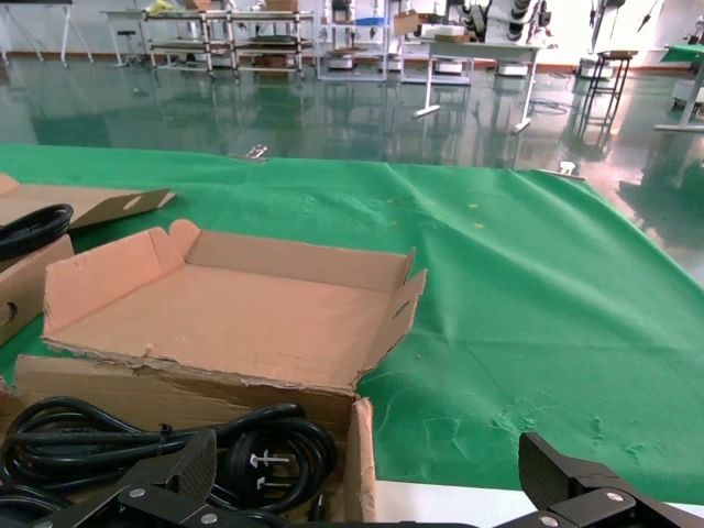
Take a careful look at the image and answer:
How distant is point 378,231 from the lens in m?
0.519

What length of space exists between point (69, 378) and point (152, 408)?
0.060 m

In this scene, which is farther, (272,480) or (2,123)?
(2,123)

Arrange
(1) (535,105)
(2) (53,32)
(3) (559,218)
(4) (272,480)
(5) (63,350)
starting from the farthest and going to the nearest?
(2) (53,32), (1) (535,105), (3) (559,218), (5) (63,350), (4) (272,480)

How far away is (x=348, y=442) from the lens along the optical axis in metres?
0.251

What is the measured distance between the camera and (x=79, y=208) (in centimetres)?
43.4

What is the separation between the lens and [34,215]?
15.42 inches

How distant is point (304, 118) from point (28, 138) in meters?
2.095

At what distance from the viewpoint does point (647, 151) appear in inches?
120.78

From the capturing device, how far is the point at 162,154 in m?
0.747

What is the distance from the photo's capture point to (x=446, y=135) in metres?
3.292

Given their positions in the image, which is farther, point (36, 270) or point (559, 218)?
point (559, 218)

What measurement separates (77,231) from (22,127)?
389.8cm

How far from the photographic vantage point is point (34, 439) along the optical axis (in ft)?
0.784

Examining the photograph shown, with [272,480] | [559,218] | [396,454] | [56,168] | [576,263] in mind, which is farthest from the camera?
[56,168]

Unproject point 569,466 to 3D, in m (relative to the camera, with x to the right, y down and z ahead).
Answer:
(0.059, 0.055, 0.117)

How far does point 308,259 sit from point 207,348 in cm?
16.2

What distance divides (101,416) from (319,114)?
3.713 m

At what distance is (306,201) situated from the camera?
23.20 inches

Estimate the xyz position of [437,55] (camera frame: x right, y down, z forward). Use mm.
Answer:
(609, -1546, 3144)

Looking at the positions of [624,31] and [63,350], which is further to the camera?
[624,31]

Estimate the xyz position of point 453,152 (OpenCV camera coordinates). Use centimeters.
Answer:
(69.6, -79.6, 301.2)

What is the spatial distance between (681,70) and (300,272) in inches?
239.37
